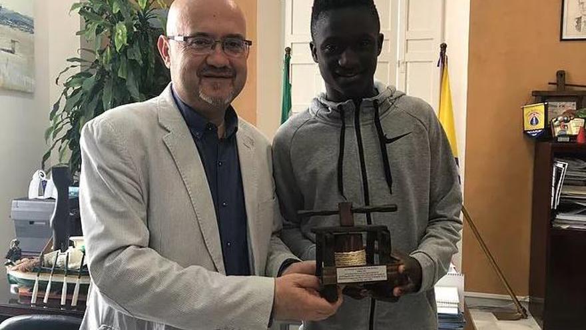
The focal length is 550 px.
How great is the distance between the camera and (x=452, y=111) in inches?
158

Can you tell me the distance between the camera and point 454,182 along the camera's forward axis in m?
1.33

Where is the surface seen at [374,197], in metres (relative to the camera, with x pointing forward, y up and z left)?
(1.28, -0.08, -0.19)

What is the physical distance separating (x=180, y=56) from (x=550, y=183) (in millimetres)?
2800

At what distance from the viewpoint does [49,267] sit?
1.88m

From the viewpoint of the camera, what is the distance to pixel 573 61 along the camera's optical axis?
11.8 ft

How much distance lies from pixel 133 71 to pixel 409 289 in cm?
209

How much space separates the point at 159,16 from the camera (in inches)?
110

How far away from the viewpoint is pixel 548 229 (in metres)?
3.32

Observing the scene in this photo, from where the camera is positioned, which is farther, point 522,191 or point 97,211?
point 522,191

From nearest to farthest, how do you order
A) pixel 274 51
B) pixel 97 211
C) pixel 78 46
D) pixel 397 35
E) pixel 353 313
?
pixel 97 211 → pixel 353 313 → pixel 274 51 → pixel 78 46 → pixel 397 35

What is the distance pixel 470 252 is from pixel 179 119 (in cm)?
307

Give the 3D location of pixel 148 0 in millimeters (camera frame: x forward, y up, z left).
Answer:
(2795, 841, 741)

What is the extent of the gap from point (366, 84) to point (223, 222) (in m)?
0.47

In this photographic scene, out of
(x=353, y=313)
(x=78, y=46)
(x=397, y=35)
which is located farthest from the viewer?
(x=397, y=35)

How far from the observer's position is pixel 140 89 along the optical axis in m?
2.86

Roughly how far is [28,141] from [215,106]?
8.26 ft

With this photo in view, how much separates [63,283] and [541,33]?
3.26 meters

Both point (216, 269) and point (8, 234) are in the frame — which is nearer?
point (216, 269)

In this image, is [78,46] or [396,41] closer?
[78,46]

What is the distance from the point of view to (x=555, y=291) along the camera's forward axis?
333cm

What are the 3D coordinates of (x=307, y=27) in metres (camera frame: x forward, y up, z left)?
(4.80, 1.20, -0.13)

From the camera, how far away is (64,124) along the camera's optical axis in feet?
10.3
